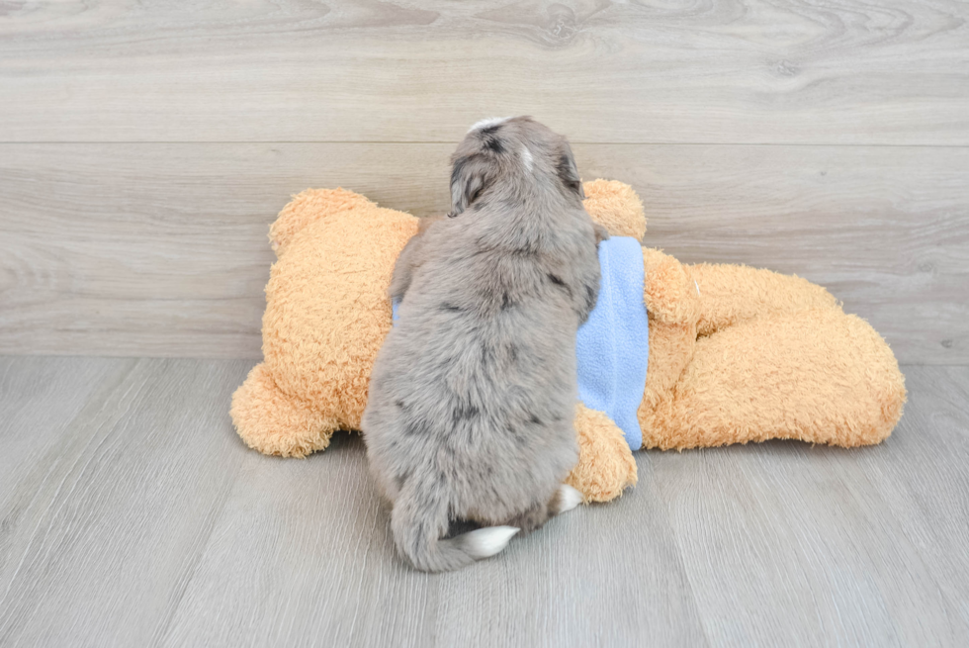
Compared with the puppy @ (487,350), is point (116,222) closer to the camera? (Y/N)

N.

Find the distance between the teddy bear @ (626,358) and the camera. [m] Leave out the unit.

0.595

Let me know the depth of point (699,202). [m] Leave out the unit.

0.671

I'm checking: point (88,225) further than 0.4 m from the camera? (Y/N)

Y.

